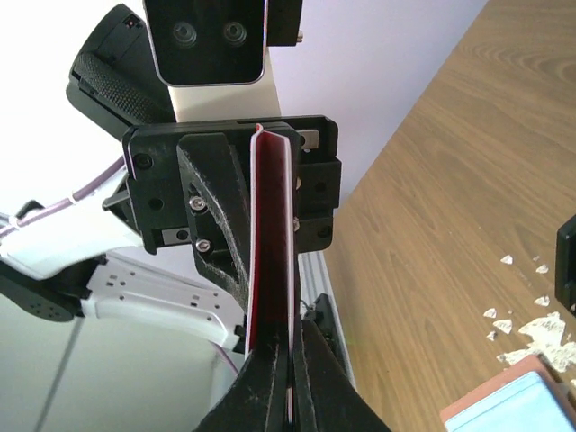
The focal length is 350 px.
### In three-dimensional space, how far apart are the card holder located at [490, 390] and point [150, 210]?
About 30.0 cm

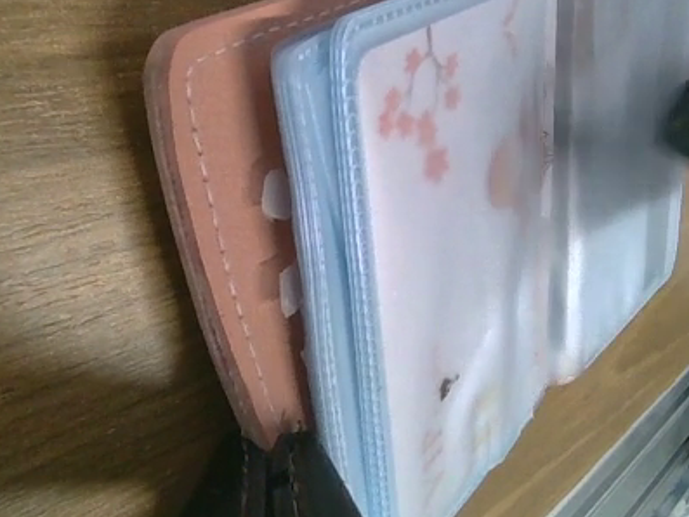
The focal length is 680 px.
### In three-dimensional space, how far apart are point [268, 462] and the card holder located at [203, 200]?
About 3.5 cm

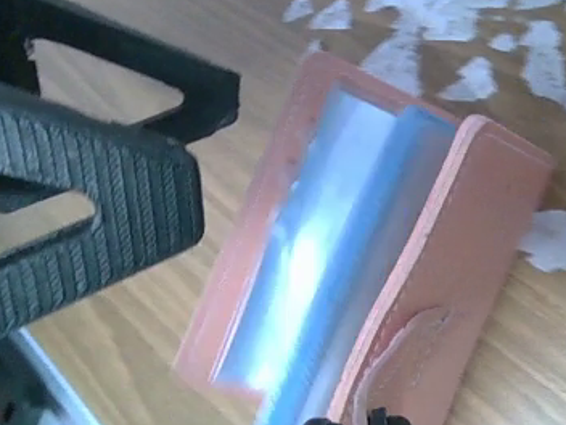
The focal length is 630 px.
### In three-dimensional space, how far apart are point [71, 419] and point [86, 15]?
About 20.0 cm

